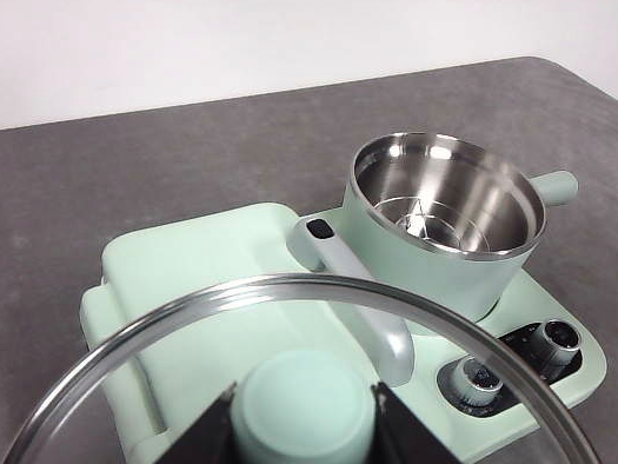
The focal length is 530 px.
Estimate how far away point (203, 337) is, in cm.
35.5
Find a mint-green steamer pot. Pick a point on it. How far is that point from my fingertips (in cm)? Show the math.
Where the fingertips would meet: at (308, 404), depth ≈ 12.3 cm
Mint-green steamer pot: at (443, 219), depth ≈ 49.2 cm
Forward = object depth - fingertip depth = 49.2 - 12.3 = 36.9 cm
Right of the fingertips ≈ 12.7 cm
Down from the fingertips ≈ -8.2 cm
Distance = sqrt(forward^2 + right^2 + down^2) = sqrt(36.9^2 + 12.7^2 + (-8.2)^2) = 39.9 cm
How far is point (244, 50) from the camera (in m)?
0.715
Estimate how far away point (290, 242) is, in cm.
42.2
